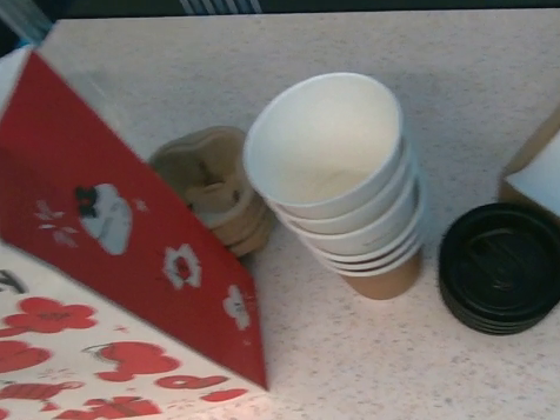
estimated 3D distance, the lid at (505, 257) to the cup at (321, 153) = 15 cm
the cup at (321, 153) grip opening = 9 cm
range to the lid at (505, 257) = 33 cm
